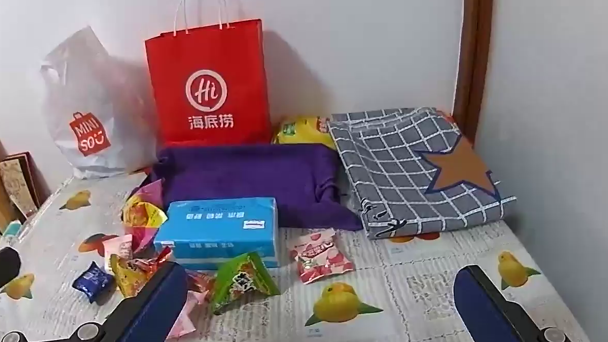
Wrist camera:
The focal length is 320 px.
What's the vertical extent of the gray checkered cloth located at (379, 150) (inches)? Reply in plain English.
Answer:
It stands 2.9 inches high.
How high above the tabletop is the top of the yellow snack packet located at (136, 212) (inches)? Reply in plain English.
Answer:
Its top is 3.0 inches up.
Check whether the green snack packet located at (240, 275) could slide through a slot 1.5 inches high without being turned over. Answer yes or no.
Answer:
no
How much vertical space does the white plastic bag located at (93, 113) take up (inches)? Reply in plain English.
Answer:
It's 11.4 inches tall.
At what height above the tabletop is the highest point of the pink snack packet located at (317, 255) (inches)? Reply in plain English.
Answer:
It reaches 0.8 inches.
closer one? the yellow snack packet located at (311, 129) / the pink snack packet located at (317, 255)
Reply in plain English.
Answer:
Looks like the pink snack packet.
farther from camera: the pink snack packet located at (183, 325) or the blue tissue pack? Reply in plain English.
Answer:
The blue tissue pack is farther.
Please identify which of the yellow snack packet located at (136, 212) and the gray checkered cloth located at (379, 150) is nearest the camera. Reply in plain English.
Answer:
Should be the yellow snack packet.
